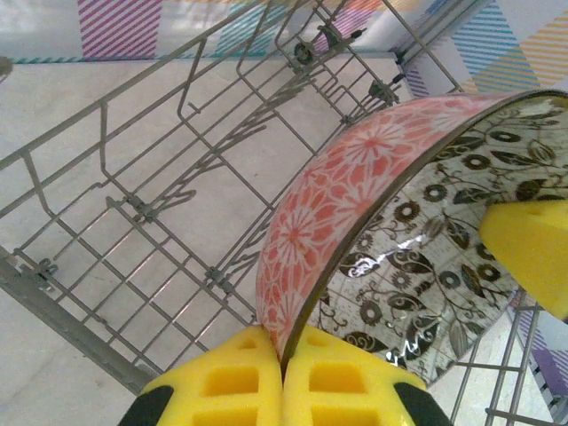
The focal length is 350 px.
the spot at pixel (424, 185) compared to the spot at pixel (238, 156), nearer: The spot at pixel (424, 185)
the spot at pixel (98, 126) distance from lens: 0.398 m
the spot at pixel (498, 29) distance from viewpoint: 0.586 m
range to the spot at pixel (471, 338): 0.146 m
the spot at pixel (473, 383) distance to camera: 0.526 m
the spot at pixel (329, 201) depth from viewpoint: 0.078 m
